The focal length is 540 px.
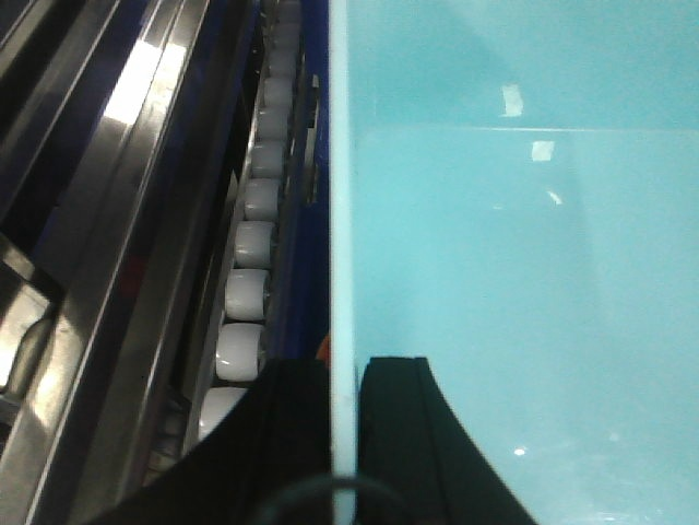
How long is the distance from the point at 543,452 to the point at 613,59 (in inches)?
5.93

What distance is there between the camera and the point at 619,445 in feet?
0.622

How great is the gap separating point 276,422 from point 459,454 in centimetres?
2.8

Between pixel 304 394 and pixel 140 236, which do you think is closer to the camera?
pixel 304 394

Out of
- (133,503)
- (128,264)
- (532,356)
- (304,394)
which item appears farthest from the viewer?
(128,264)

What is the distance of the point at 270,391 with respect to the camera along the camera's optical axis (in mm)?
91

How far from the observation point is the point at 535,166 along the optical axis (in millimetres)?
224

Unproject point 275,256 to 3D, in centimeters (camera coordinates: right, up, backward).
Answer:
(-3.9, -1.0, -33.7)

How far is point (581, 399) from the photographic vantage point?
19.4 centimetres

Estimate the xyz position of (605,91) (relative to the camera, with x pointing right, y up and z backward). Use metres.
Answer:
(0.109, 0.061, -0.222)

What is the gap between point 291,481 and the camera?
73mm

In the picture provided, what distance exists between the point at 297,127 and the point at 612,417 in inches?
11.53

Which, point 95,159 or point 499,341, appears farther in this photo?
point 95,159

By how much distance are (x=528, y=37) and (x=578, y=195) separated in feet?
0.213

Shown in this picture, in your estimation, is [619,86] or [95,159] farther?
[95,159]

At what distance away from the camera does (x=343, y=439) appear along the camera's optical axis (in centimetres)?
8.0

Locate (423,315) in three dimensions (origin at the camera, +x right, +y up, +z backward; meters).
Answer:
(0.032, -0.029, -0.206)

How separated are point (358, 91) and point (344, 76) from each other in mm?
86

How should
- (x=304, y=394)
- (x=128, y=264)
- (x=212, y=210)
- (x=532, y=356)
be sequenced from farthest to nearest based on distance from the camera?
1. (x=212, y=210)
2. (x=128, y=264)
3. (x=532, y=356)
4. (x=304, y=394)

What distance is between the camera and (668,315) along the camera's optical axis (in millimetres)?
206

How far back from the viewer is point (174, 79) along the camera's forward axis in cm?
37.1

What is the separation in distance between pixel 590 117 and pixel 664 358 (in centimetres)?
10.0

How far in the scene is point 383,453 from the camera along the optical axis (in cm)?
7.8
